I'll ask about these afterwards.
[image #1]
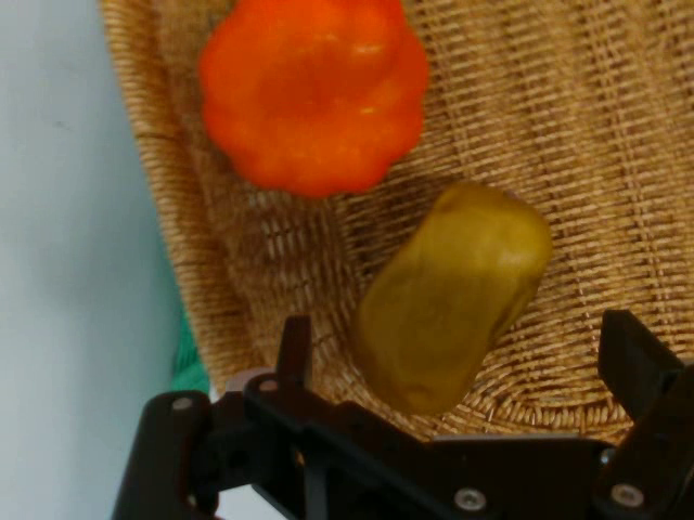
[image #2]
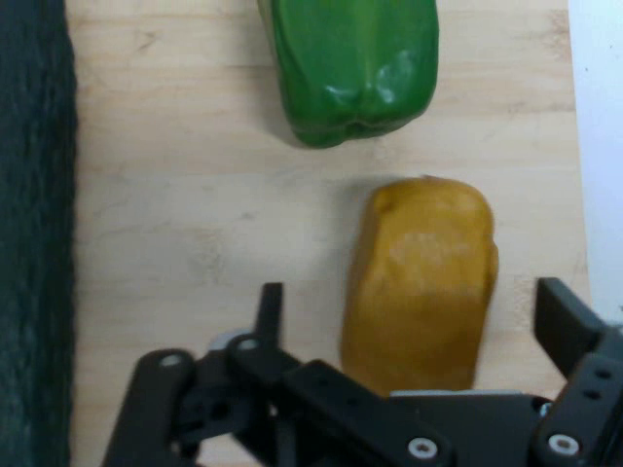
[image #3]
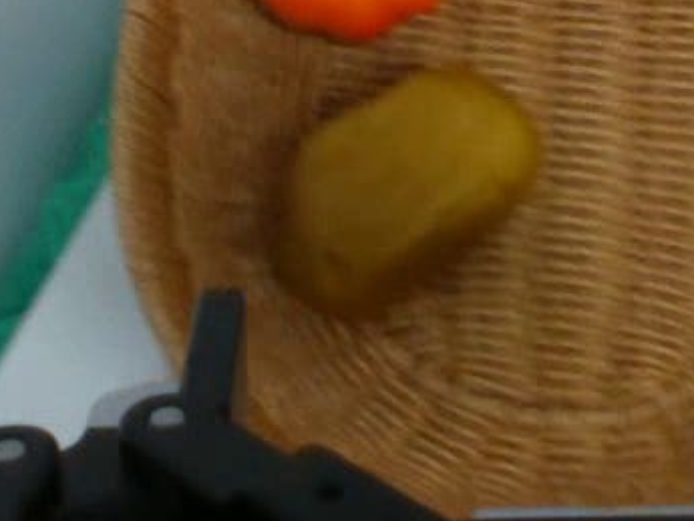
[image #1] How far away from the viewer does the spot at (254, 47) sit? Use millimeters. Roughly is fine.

215

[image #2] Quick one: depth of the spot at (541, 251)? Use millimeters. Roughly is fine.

256

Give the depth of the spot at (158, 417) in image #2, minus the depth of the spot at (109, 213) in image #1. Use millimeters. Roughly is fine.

-372

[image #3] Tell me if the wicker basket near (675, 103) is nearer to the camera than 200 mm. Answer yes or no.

no

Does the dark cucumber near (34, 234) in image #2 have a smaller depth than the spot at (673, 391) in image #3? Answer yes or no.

yes

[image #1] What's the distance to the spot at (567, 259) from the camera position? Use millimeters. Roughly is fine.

269

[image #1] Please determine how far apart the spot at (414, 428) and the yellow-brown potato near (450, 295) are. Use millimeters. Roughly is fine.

80

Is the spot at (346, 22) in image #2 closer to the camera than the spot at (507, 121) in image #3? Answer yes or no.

yes

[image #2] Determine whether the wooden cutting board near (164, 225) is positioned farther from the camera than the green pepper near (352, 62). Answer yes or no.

yes

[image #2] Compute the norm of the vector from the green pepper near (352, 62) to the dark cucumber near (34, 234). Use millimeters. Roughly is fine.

132

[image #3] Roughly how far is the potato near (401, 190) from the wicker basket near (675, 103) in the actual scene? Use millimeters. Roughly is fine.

104

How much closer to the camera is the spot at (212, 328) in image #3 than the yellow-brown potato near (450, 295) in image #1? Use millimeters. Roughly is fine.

72

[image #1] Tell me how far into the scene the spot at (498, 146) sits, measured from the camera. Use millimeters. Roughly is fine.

270

